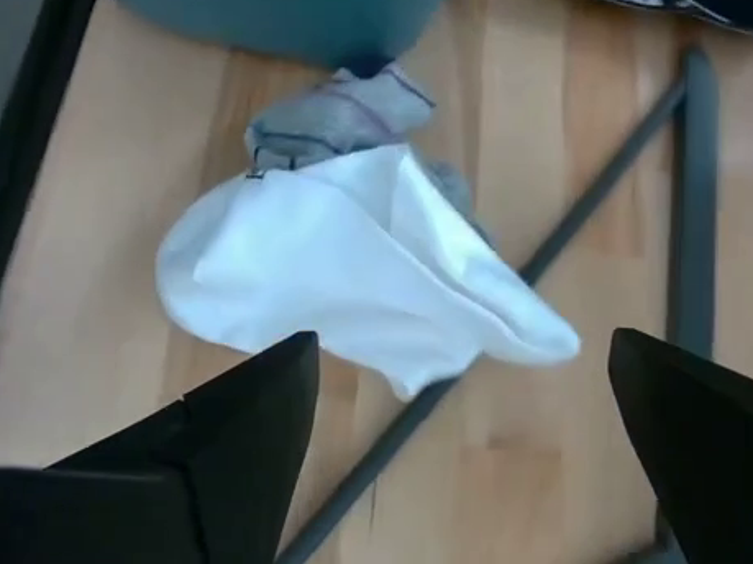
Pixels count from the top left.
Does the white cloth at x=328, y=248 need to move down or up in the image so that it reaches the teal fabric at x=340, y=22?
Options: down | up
up
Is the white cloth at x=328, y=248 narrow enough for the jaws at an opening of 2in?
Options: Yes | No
No
